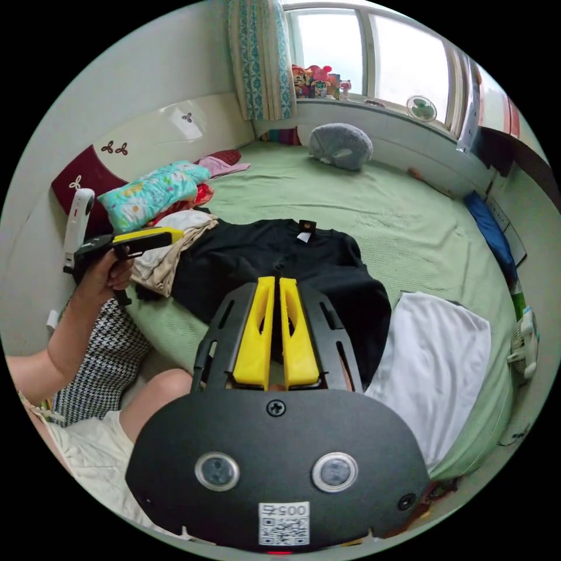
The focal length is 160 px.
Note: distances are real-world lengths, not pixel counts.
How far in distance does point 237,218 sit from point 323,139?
33.87 inches

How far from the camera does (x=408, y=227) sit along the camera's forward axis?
1.878ft

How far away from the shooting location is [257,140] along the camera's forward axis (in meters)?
1.365

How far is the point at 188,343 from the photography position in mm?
407

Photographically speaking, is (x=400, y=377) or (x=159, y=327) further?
(x=159, y=327)

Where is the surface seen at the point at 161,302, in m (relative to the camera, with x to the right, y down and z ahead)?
(-0.425, 0.067, 0.483)

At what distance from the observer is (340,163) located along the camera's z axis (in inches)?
35.71

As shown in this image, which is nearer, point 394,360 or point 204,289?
point 394,360

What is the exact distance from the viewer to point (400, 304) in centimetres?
33.8

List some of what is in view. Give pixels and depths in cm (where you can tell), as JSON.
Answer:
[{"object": "bed", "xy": [374, 210], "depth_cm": 64.8}, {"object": "folded garment", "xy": [438, 356]}, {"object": "black short sleeve", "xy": [274, 257]}]

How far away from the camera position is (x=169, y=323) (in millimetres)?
447

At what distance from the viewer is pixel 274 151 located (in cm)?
117.4

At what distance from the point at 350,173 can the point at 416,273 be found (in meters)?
0.834

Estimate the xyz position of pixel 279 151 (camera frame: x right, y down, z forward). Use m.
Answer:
(-0.020, -1.186, 1.178)

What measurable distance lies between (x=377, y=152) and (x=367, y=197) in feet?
2.815

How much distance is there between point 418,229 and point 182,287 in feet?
3.230

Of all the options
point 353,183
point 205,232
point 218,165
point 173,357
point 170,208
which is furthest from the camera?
point 218,165

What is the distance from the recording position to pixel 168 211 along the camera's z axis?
2.221 feet
